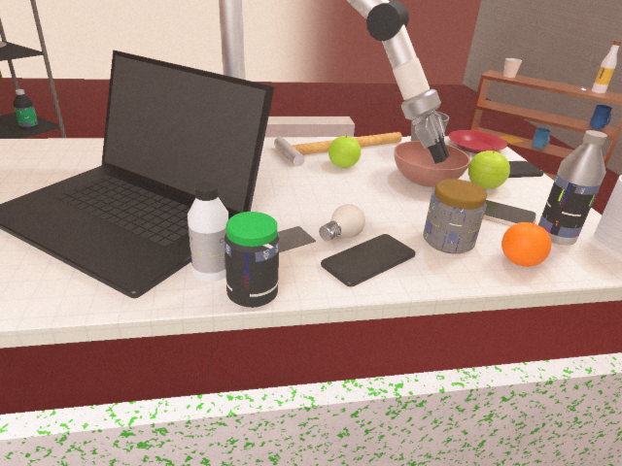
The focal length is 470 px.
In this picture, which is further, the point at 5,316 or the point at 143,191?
the point at 143,191

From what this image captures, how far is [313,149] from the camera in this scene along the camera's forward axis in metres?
1.058

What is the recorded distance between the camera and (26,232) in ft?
2.342

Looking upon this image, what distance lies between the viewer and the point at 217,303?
621 mm

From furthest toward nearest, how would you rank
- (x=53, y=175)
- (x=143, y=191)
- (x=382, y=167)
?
(x=382, y=167) > (x=53, y=175) > (x=143, y=191)

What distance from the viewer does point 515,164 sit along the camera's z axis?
1.071 metres

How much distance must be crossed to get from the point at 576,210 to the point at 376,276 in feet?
1.169

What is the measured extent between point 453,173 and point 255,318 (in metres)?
0.506

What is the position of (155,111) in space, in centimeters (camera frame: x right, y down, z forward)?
(-27.8, -21.8, 84.3)

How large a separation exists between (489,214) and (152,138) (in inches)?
24.82

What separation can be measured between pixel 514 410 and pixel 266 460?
205 millimetres

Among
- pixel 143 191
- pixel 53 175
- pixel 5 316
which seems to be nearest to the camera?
pixel 5 316

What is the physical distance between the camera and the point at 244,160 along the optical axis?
769 mm

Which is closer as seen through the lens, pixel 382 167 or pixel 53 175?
pixel 53 175

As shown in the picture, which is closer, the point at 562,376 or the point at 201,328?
the point at 562,376

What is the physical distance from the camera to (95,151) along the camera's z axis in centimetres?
101.1

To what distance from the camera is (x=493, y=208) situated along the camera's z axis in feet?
2.891

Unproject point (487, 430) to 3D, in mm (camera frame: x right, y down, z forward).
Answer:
(149, 167, 397)

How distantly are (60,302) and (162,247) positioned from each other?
0.156m

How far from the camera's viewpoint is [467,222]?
719 millimetres

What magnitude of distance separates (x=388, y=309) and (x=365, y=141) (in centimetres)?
56.4

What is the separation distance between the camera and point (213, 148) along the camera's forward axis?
31.30 inches

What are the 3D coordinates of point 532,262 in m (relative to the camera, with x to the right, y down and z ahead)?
(0.333, 0.045, 0.708)
